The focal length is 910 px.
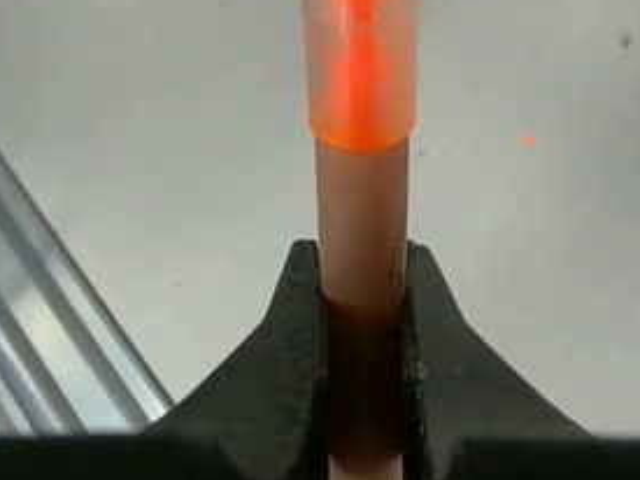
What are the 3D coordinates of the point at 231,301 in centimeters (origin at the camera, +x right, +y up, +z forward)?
(-3.1, -2.1, 33.2)

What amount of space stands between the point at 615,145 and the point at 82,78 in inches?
8.56

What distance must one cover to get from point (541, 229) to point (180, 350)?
0.490ft

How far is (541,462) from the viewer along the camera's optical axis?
0.035m

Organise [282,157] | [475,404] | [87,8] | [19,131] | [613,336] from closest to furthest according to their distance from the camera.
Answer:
[475,404] → [613,336] → [282,157] → [87,8] → [19,131]

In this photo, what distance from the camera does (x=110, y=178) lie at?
0.363 m

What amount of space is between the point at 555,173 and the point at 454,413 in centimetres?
18.9

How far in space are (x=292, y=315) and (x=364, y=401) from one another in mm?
17

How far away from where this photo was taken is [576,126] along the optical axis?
255 mm

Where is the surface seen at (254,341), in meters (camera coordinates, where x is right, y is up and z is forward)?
(-0.007, -0.011, 0.105)

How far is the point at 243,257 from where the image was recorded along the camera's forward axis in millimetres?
328

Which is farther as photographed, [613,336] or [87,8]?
[87,8]

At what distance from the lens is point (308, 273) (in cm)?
13.1

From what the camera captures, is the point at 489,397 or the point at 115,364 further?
the point at 115,364

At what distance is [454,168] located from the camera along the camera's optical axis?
0.912 feet

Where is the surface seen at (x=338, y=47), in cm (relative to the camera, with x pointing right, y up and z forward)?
(0.2, 2.0, 9.4)

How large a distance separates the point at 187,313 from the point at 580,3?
0.594 ft

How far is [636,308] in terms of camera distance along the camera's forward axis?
0.821ft

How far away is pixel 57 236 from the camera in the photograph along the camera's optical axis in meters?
0.383

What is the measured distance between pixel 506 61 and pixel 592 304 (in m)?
0.075

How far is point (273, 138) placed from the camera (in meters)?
0.317

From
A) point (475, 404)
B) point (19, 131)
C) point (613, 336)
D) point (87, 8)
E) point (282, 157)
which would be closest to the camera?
point (475, 404)
